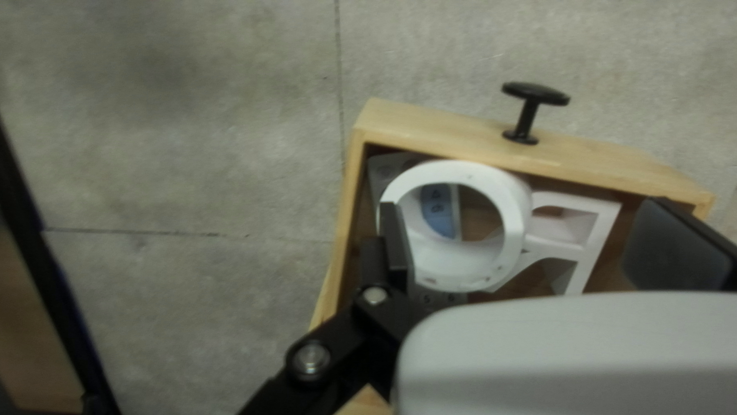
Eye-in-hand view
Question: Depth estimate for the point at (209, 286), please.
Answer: 43.5 cm.

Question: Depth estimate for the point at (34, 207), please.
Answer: 41.2 cm.

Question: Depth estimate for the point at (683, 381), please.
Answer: 6.6 cm.

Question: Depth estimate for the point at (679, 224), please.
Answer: 12.6 cm.

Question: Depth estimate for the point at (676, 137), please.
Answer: 30.2 cm.

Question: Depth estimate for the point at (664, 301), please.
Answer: 8.1 cm.

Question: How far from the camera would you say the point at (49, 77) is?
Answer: 34.9 cm.

